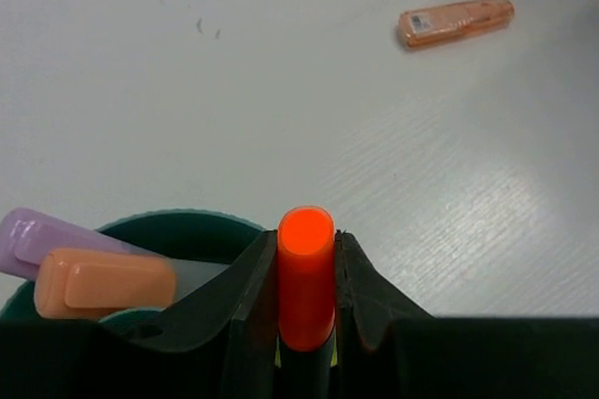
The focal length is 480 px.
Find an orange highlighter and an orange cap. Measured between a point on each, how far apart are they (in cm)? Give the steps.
Orange highlighter: pixel (433, 26), depth ≈ 33.1 cm
Orange cap: pixel (306, 229), depth ≈ 13.0 cm
Offset in the image plane ≈ 14.8 cm
Depth offset = 33.1 − 13.0 = 20.1 cm
Total distance = √(offset in the image plane² + depth offset²) = √(14.8² + 20.1²) = 25.0 cm
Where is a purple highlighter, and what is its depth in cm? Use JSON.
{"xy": [28, 234], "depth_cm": 15.7}
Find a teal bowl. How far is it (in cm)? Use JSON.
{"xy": [206, 235], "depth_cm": 20.6}
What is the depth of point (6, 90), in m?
0.330
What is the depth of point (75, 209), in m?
0.295
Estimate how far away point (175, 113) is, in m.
0.321
